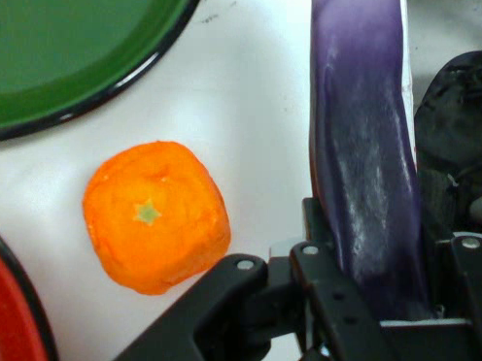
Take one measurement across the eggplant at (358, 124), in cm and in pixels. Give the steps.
Actual size ≈ 2.9 cm
Edges: (310, 129), (406, 120)
Apparent size = √((406 − 310)² + (129 − 120)²) = 96 px
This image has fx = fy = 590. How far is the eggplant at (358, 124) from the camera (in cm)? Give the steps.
Depth = focal length × actual size ÷ apparent size = 590 × 2.9 ÷ 96 = 17.8 cm
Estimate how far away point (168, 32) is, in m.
0.269
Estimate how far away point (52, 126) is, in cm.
25.7
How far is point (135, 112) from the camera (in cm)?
28.7
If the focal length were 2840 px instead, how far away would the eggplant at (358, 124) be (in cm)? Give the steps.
Depth = focal length × actual size ÷ apparent size = 2840 × 2.9 ÷ 96 = 85.8 cm
